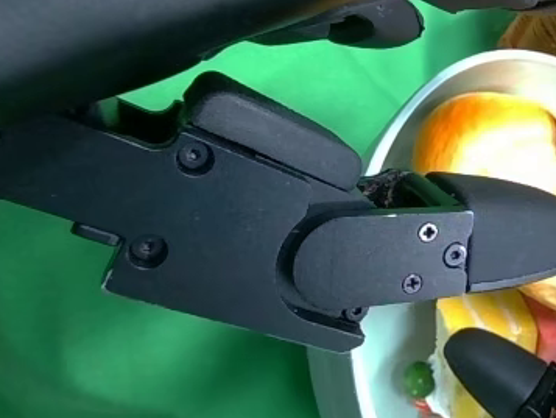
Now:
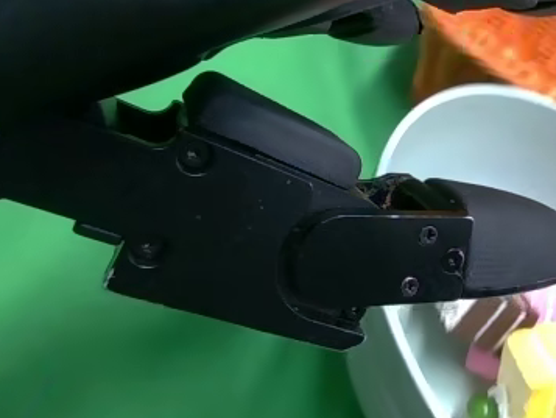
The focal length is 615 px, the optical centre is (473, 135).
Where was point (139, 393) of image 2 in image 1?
hidden
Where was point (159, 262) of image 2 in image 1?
on the gripper
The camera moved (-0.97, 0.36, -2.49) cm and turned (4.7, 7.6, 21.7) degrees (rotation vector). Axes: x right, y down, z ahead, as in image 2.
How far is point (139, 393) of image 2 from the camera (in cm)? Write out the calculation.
Same point in image 1: hidden, so can't triangulate
Depth: about 21.8 cm
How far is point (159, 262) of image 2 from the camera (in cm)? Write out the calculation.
Same point in image 1: it moves with the camera, so can't triangulate
Depth: about 7.0 cm
